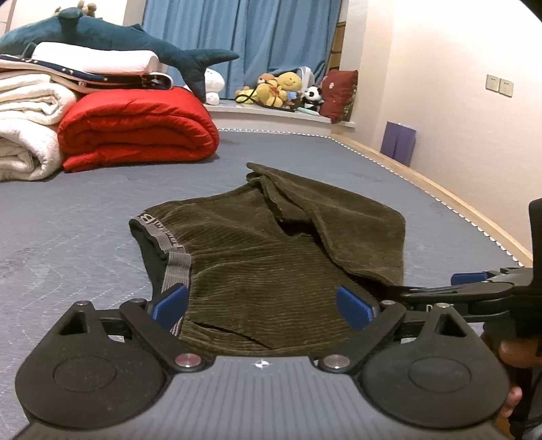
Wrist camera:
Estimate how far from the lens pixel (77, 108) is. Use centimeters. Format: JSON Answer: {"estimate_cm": 56.5}
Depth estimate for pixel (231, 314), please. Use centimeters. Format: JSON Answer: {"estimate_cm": 29.6}
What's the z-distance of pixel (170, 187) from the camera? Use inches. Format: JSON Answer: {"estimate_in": 24.4}
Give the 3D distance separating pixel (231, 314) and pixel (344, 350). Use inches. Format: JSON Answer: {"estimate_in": 9.8}
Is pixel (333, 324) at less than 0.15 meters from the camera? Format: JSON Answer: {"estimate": false}
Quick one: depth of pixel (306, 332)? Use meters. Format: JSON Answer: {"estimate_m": 0.290}
